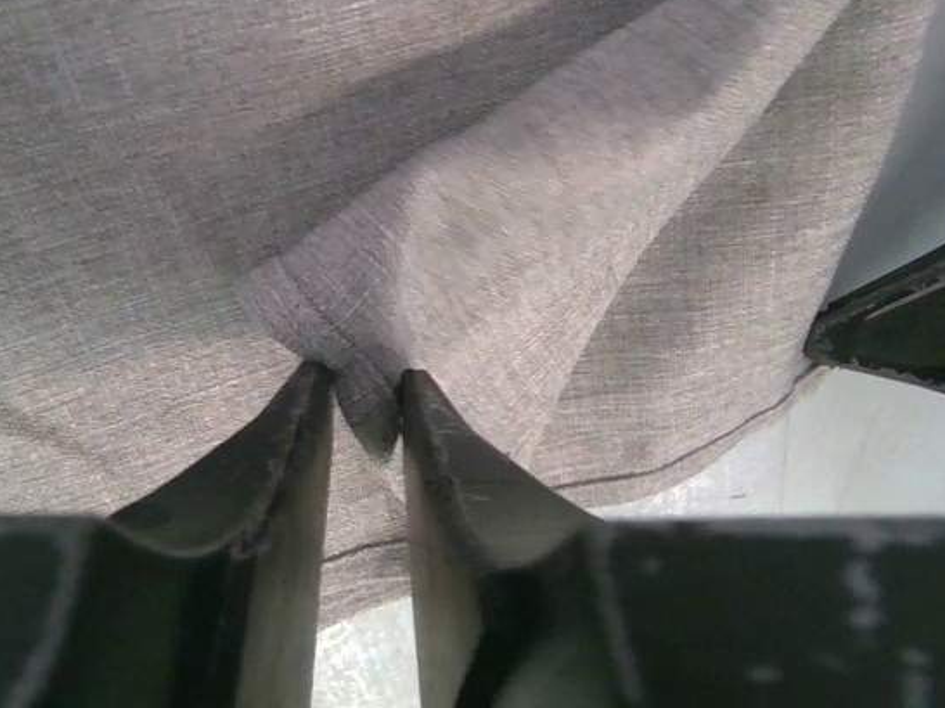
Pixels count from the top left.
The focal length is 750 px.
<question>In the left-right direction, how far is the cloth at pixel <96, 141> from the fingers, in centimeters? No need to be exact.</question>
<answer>5 centimetres to the left.</answer>
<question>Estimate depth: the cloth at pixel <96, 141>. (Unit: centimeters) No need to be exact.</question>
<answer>14 centimetres.</answer>
